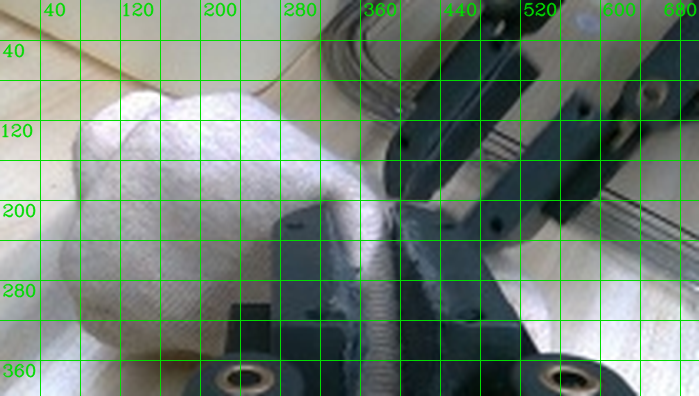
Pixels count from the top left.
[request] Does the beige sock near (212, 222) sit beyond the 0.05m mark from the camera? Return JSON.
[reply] {"answer": true}
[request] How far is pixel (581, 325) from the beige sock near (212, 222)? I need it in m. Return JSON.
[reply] {"answer_m": 0.106}
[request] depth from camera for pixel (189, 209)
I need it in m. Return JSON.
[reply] {"answer_m": 0.100}
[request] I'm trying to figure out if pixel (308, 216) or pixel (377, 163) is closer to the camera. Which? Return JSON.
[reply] {"answer": "pixel (308, 216)"}
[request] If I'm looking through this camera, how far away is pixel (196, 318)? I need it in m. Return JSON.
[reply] {"answer_m": 0.107}
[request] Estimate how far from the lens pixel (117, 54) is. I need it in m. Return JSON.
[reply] {"answer_m": 0.188}
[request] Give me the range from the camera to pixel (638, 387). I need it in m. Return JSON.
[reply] {"answer_m": 0.164}
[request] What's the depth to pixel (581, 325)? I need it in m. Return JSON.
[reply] {"answer_m": 0.172}
